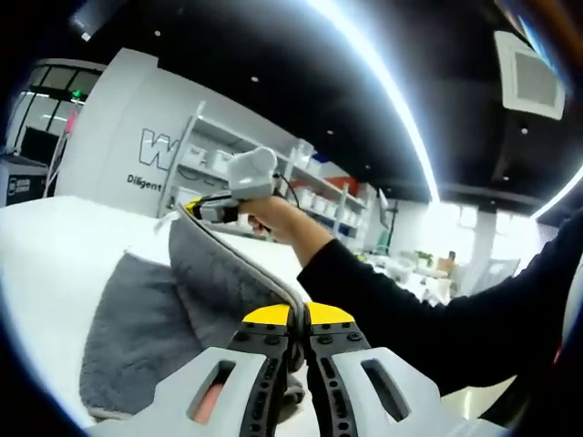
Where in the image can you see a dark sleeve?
(401, 301)

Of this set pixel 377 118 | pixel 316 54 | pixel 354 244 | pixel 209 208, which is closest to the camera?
pixel 209 208

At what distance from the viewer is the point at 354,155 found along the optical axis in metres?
3.89

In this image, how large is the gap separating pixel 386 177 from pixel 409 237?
1.77 meters

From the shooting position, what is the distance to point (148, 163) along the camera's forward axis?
1.85 metres

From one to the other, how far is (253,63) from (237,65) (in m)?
0.24

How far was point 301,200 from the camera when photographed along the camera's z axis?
3.08 metres

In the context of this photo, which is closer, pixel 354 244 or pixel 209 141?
pixel 209 141

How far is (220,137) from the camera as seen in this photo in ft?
7.31

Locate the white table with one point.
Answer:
[55,255]

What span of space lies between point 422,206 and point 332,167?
9.607ft

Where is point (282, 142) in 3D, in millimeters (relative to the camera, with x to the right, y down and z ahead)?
(-207, -1330, 3257)

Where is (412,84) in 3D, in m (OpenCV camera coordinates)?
(1.491, -1.689, 1.670)

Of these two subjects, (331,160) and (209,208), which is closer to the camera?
(209,208)

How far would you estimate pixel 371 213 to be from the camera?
533.0 cm

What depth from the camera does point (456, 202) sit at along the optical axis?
157.19 inches

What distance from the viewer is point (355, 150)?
372.8cm

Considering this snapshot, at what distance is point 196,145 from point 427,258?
15.227ft

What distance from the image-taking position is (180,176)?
2.16 m
